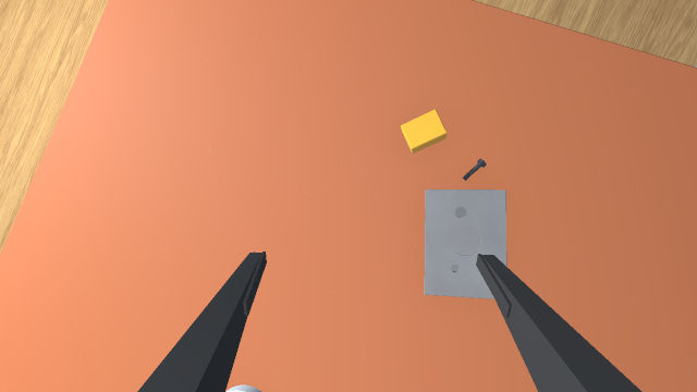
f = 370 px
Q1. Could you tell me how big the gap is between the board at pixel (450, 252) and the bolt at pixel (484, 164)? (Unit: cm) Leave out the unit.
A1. 1.2

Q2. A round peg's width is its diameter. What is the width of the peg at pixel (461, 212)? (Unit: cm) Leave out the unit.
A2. 1.2

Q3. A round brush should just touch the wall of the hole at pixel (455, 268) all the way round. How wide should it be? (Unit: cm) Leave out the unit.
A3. 1.0

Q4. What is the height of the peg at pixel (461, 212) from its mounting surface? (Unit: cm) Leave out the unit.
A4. 1.9

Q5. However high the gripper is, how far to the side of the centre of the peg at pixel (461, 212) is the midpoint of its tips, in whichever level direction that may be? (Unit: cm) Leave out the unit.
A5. 6.6

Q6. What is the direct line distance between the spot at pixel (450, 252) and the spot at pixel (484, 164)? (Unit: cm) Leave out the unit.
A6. 11.5

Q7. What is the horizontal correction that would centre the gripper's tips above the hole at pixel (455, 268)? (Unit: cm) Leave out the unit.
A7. 7.0

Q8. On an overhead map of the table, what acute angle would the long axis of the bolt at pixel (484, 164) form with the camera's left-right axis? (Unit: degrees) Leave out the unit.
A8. 42

